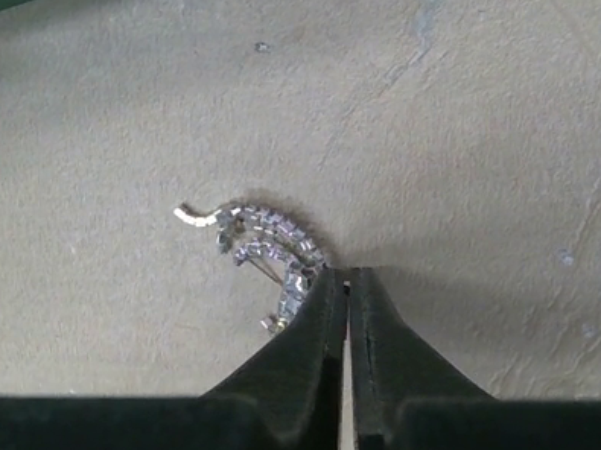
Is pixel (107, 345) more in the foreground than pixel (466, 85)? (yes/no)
no
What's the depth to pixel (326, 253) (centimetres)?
15.3
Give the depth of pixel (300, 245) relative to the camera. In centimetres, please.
15.3
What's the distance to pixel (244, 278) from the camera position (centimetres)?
16.0
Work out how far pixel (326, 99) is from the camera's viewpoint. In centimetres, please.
14.1
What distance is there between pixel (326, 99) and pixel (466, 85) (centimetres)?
2.9
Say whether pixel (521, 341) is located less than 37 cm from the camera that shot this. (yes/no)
yes
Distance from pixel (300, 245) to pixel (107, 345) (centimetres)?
6.0
